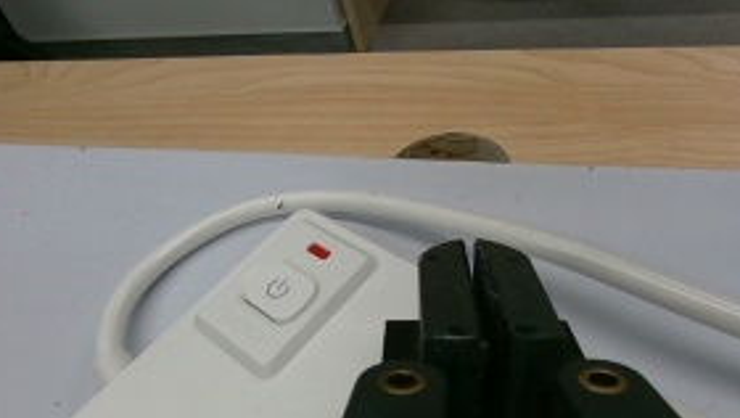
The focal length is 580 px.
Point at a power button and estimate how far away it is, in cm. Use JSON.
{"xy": [281, 289], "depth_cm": 13.5}
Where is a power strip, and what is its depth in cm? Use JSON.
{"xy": [236, 390], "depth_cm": 12.2}
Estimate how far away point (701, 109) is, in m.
0.223
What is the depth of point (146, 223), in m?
0.199
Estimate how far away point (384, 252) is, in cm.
14.0
